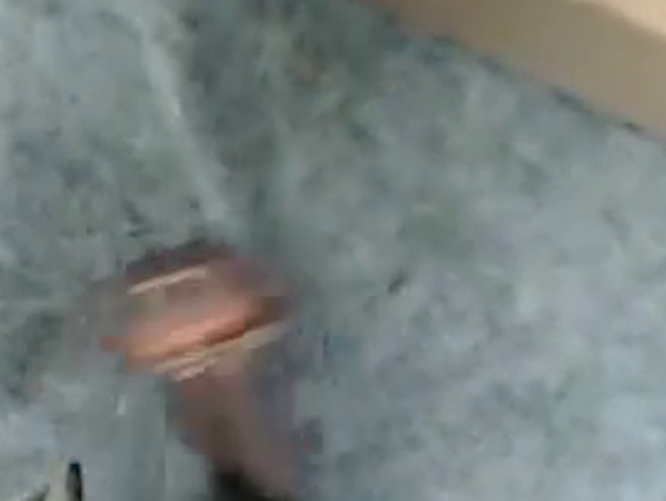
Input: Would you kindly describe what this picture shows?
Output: A blurry view of a mottled grey-green surface with a streaked orange-brown shape at the lower left and a beige area in the upper right corner.
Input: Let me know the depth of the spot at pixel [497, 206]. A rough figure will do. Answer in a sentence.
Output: It's roughly 15 cm from the lens.
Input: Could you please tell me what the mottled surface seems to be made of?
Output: Stone or a stone-look material
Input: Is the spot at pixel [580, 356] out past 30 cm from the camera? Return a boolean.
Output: false
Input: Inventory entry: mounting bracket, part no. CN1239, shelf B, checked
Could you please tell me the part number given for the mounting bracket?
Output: CN1239
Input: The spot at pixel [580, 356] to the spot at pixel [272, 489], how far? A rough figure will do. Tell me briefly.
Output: ~4 cm
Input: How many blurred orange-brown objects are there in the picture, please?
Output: There is one blurred orange-brown object.
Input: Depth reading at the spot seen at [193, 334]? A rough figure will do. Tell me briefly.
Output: Somewhere near 12 cm.
